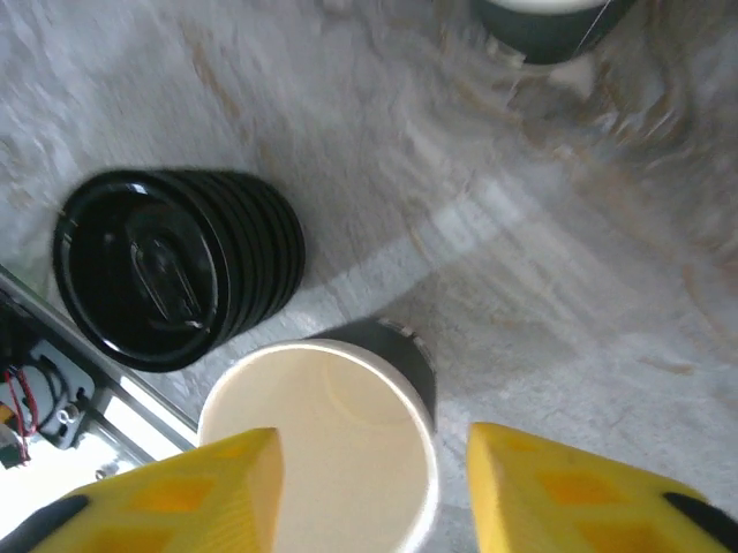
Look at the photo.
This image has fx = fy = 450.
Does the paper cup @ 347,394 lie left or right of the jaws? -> left
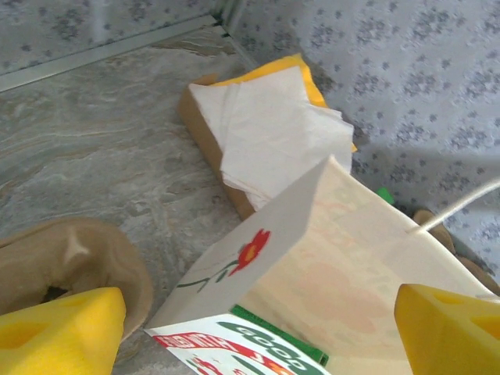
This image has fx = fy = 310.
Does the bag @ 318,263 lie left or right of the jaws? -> right
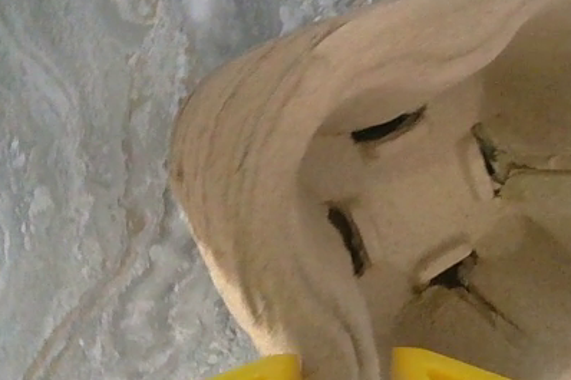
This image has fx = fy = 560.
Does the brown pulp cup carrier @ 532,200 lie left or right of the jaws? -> right
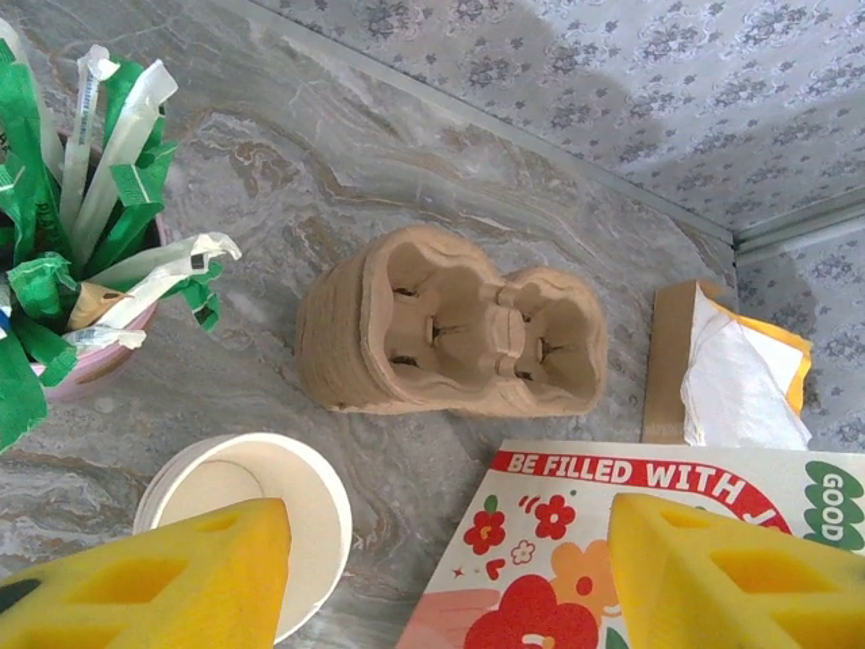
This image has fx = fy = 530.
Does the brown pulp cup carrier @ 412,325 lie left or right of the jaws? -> left
